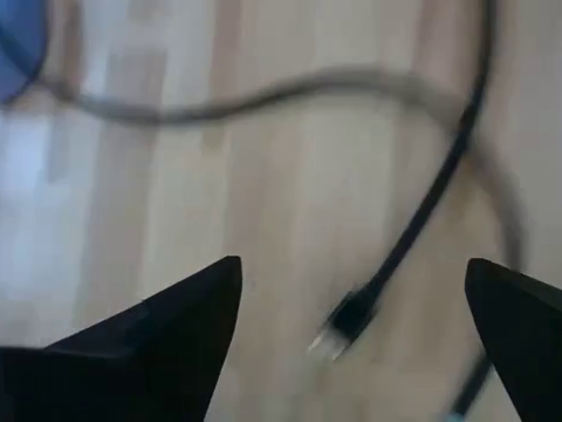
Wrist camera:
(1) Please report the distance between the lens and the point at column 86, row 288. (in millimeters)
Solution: ~237 millimeters
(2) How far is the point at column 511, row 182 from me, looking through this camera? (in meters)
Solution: ~0.159 meters
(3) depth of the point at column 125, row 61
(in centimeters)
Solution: ~24.6 centimeters
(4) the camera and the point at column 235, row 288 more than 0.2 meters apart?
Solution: no
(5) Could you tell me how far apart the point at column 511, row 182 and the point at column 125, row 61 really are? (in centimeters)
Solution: ~23.1 centimeters
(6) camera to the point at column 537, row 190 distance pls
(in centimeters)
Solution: ~15.4 centimeters
